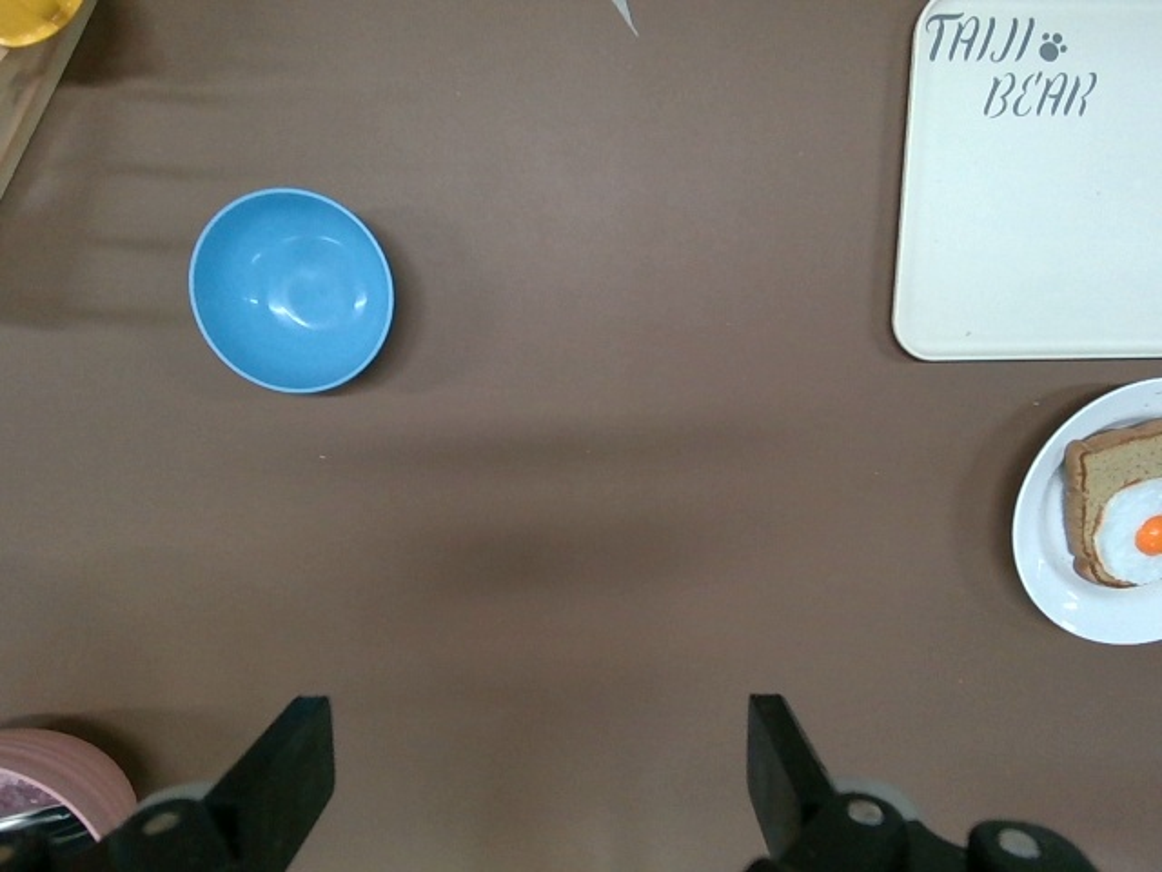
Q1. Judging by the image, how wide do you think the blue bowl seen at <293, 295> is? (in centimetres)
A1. 13 cm

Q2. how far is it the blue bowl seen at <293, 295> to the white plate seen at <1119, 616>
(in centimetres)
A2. 71 cm

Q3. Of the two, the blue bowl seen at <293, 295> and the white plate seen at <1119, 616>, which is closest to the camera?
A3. The blue bowl

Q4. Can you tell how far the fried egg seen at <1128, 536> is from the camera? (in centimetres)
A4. 55 cm

